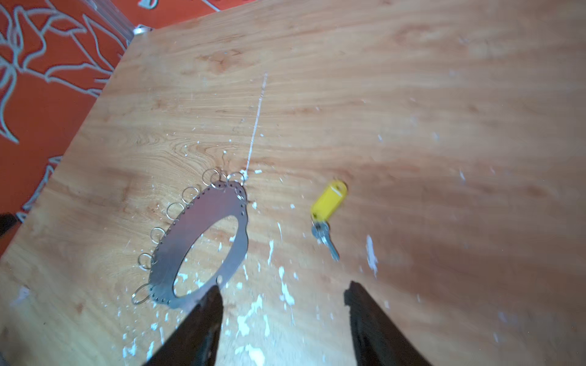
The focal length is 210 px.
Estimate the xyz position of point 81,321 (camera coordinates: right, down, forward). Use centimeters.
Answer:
(-29.5, 19.6, 29.5)

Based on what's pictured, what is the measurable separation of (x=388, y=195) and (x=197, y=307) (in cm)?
18.6

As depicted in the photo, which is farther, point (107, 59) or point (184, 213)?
point (107, 59)

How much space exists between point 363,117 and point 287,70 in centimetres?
14.9

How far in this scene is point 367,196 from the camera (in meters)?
0.210

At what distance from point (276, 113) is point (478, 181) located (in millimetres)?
235

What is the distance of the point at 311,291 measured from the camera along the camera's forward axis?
0.649ft

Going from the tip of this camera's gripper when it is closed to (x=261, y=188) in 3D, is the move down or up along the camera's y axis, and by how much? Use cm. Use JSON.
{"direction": "up", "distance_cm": 3.6}

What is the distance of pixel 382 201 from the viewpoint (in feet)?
0.667

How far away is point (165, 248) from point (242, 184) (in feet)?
0.451

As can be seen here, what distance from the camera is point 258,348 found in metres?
0.197

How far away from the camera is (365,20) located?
29.7 cm

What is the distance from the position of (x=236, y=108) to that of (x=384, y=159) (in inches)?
9.31

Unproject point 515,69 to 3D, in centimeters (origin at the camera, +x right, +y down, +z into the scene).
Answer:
(22.5, -9.9, 20.1)

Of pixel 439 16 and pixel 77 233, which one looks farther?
pixel 77 233

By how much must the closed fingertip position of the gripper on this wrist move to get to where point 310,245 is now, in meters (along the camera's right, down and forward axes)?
(0.026, 0.017, 0.120)

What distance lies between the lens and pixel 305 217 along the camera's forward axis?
0.227 metres

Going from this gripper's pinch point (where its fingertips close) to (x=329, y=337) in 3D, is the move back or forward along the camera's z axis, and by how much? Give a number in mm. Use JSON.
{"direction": "forward", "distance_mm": 86}

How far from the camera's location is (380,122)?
0.233 metres

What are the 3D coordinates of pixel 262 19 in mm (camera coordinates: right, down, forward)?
(-47, -288, 401)

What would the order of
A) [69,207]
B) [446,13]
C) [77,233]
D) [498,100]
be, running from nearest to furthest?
[498,100] → [446,13] → [77,233] → [69,207]

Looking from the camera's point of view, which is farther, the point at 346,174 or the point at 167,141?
the point at 167,141

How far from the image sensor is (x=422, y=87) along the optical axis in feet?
0.751

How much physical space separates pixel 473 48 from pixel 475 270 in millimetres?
216

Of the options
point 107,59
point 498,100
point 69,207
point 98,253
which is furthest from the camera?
point 107,59

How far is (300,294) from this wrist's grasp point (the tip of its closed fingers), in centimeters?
12.2

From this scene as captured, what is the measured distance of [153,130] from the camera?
0.406m
